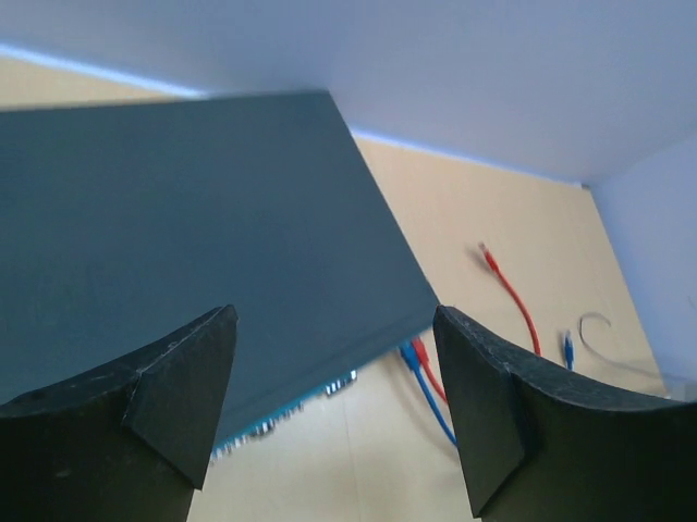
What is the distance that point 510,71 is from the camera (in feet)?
1.611

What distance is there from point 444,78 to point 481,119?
0.347 feet

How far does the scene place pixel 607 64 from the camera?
503mm

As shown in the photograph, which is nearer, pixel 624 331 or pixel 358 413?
pixel 358 413

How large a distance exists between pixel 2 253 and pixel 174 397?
257mm

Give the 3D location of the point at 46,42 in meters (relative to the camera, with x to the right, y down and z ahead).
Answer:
(-0.270, -0.199, 0.374)

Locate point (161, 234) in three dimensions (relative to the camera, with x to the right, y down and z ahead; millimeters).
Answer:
(-147, -25, 330)

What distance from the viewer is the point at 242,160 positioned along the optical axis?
391 mm

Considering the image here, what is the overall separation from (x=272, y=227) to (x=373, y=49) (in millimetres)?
218

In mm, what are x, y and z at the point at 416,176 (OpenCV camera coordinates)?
(87, -122, 574)

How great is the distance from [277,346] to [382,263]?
0.142 m

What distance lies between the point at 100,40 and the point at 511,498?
1.534 ft

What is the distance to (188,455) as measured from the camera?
10.7 cm

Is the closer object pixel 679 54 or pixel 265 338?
pixel 265 338

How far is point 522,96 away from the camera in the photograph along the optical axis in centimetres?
53.6

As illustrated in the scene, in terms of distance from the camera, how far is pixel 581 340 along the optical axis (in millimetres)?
620

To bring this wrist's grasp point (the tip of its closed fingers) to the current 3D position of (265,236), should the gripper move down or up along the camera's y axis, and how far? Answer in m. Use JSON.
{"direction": "up", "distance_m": 0.043}

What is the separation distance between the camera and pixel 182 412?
10.4 centimetres

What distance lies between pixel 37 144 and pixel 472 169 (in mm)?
534

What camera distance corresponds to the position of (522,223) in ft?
2.145

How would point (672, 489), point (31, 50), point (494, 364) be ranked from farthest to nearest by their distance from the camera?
point (31, 50), point (494, 364), point (672, 489)

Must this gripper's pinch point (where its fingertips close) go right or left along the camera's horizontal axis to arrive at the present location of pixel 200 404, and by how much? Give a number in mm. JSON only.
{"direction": "left", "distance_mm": 35}

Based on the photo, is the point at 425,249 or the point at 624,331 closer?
the point at 425,249

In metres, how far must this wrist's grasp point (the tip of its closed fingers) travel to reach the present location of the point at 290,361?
0.210

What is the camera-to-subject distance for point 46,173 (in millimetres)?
304

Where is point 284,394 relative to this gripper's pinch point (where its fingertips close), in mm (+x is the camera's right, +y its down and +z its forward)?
(-47, 83, 184)

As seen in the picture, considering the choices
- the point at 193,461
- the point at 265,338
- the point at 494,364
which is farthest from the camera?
the point at 265,338
